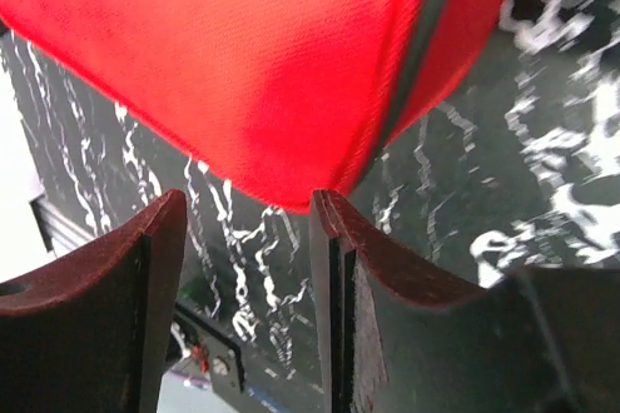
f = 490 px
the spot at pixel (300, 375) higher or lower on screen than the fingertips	lower
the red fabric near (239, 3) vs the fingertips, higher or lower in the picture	higher
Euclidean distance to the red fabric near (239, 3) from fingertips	2.4 in
